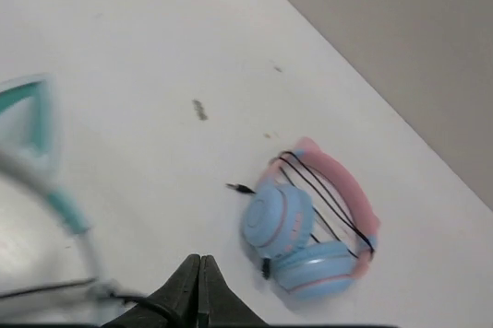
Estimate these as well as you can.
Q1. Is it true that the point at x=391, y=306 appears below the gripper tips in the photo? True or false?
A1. true

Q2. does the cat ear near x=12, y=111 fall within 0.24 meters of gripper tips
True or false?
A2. true

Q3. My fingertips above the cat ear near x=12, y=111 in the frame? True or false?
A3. false

